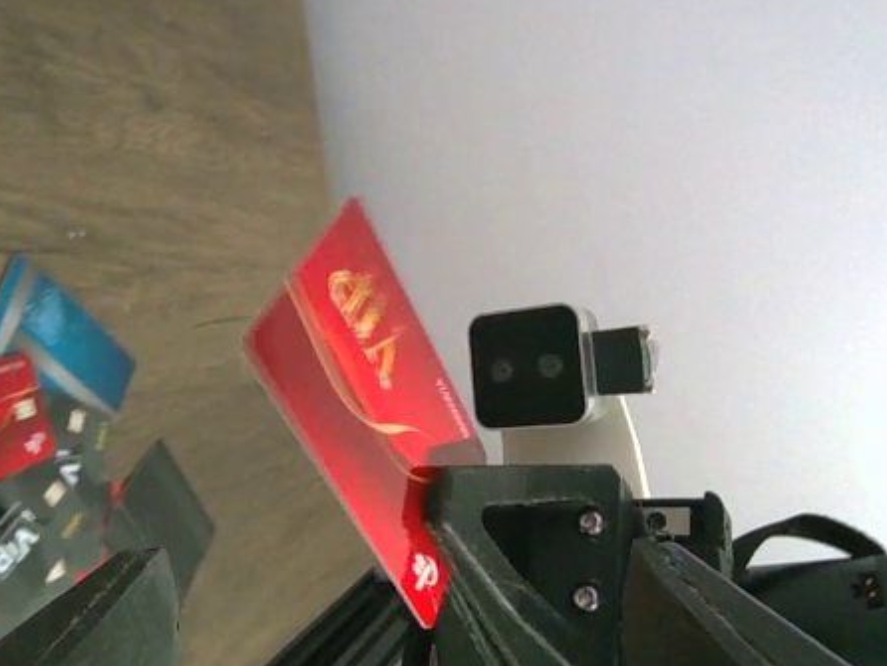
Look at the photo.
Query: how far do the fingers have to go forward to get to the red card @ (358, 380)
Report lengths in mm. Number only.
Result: 73
